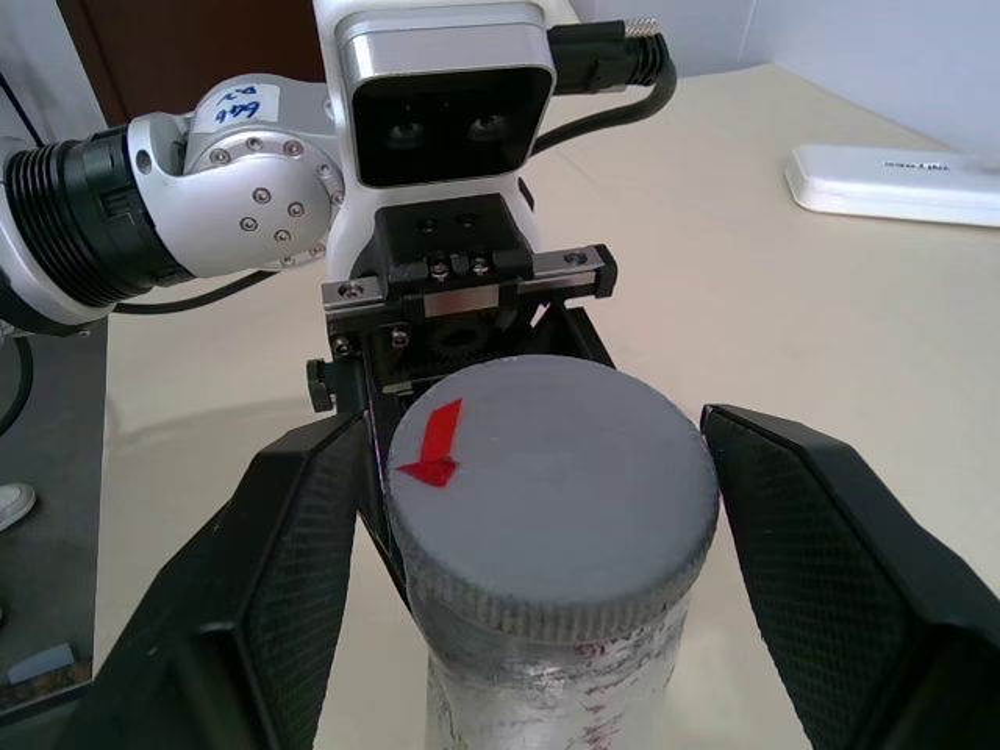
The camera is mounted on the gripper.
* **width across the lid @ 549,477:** 4.6 centimetres
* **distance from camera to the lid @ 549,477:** 8.9 centimetres
